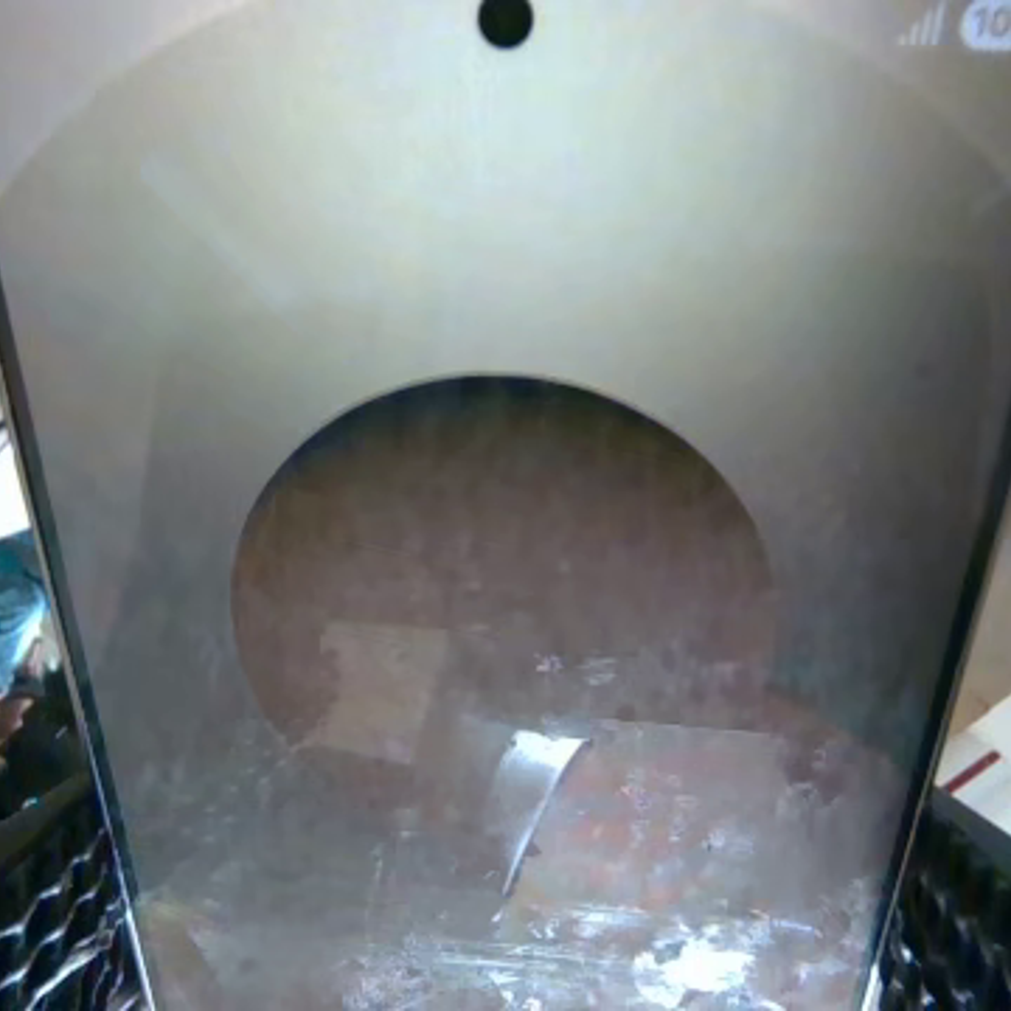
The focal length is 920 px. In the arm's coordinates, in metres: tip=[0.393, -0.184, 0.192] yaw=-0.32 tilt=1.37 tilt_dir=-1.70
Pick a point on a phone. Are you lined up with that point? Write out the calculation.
Phone: pixel (520, 299)
Where the gripper would land, going straight down: (496, 829)
Offset right in the picture ≈ 0.037 m
Offset up in the picture ≈ 0.015 m
Picture right, in the arm's axes = (cos(yaw), sin(yaw)) = (cos(-0.32), sin(-0.32)) = (0.949, -0.315)
Picture up, in the arm's axes = (-sin(yaw), cos(yaw)) = (0.315, 0.949)
Move = offset right · picture right + offset up · picture up = 0.037 · (0.949, -0.315) + 0.015 · (0.315, 0.949) = (0.040, 0.003) m
New position = tip + move = (0.393, -0.184) + (0.040, 0.003) = (0.433, -0.181) m
Distance to move = √(0.040² + 0.003²) = 0.040 m
Lined up (within 0.02 m)? 0.040 ≥ 0.02, so no
